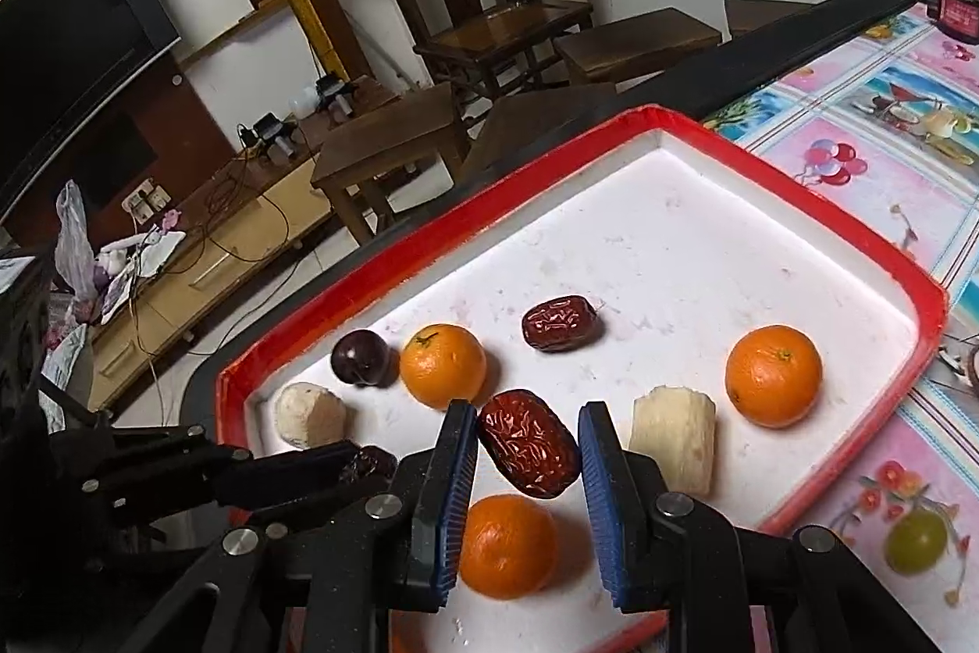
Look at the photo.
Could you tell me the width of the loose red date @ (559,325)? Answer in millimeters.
23 millimeters
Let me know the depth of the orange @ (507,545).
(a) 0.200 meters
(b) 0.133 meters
b
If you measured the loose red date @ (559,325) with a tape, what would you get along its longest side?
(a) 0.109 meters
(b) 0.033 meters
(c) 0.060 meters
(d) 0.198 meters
b
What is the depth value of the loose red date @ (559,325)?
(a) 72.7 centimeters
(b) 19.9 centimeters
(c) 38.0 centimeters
b
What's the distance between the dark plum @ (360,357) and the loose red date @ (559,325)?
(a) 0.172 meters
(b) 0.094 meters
b
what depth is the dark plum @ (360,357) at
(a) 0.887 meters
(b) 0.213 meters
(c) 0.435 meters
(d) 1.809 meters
b
